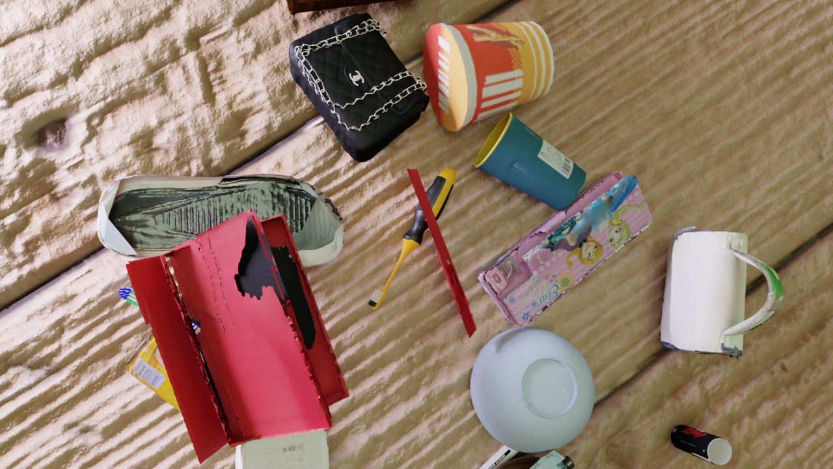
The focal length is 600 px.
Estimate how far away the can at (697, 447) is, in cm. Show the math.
Endpoints: (670, 433), (731, 456)
Real size ≈ 7.9 cm
Apparent size = √((731 − 670)² + (456 − 433)²) = 65 px
Depth = focal length × real size ÷ apparent size = 600 × 7.9 ÷ 65 = 72.9 cm
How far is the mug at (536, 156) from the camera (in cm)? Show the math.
Endpoints: (488, 136), (577, 195)
Real size ≈ 13.2 cm
Apparent size = √((577 − 488)² + (195 − 136)²) = 107 px
Depth = focal length × real size ÷ apparent size = 600 × 13.2 ÷ 107 = 74.0 cm
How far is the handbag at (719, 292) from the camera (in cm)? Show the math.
Endpoints: (721, 231), (721, 355)
Real size ≈ 14.3 cm
Apparent size = 355 − 231 = 124 px
Depth = focal length × real size ÷ apparent size = 600 × 14.3 ÷ 124 = 69.2 cm
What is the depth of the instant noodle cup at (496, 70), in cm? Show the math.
Endpoints: (423, 71), (554, 71)
Real size ≈ 15.8 cm
Apparent size = 554 − 423 = 131 px
Depth = focal length × real size ÷ apparent size = 600 × 15.8 ÷ 131 = 72.4 cm
